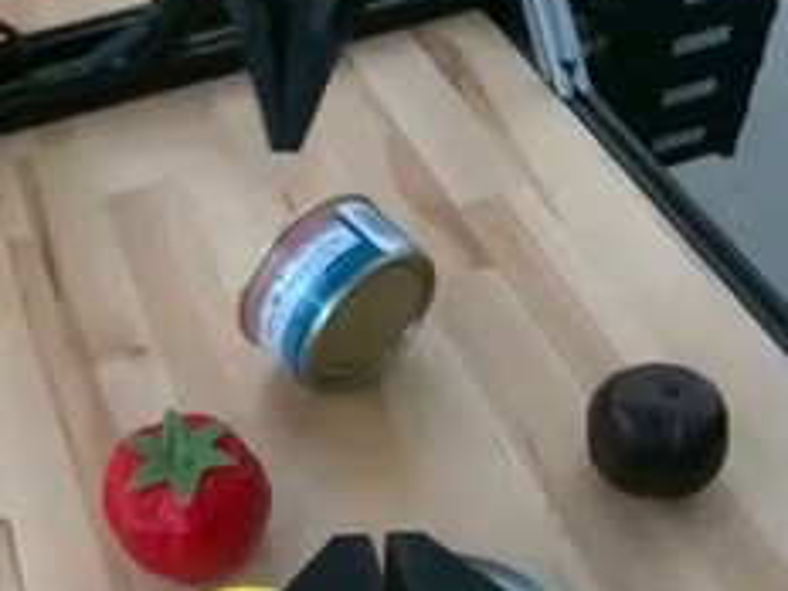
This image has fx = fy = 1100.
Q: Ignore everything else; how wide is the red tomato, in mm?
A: around 67 millimeters
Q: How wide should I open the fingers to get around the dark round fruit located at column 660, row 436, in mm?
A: around 54 millimeters
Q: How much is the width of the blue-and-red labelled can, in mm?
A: around 77 millimeters
